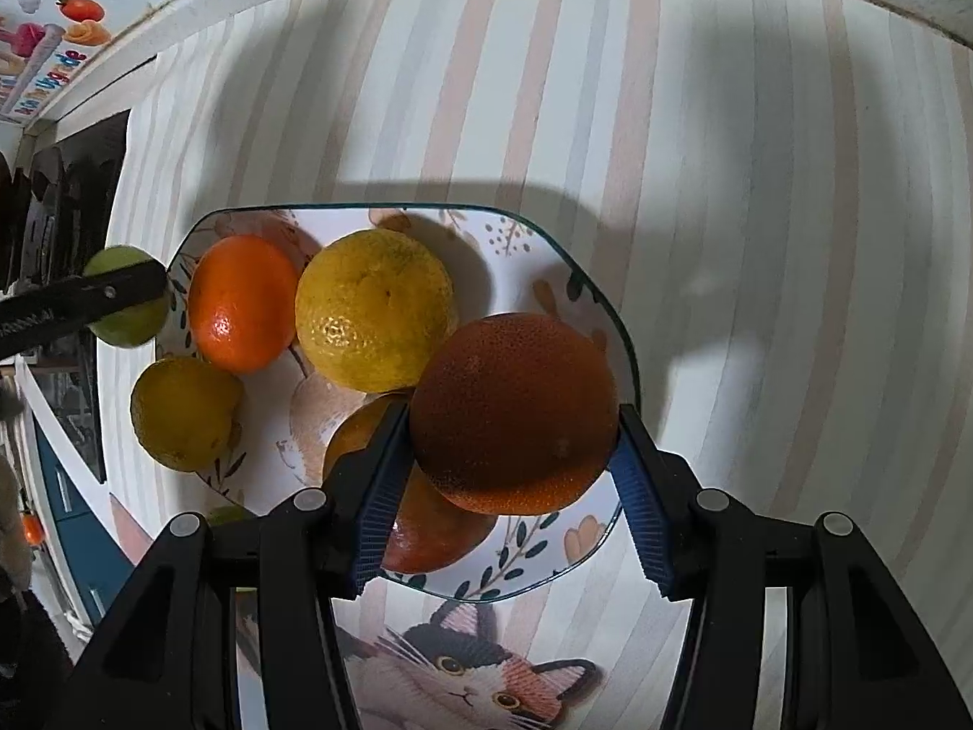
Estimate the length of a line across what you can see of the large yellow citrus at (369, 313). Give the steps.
Actual span ≈ 5.8 cm
Endpoints: (325, 378), (419, 241)
Span in the image = √((419 - 325)² + (378 - 241)²) = 166 px
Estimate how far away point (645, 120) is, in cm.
16.6
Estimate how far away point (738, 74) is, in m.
0.154
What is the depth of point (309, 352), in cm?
14.4
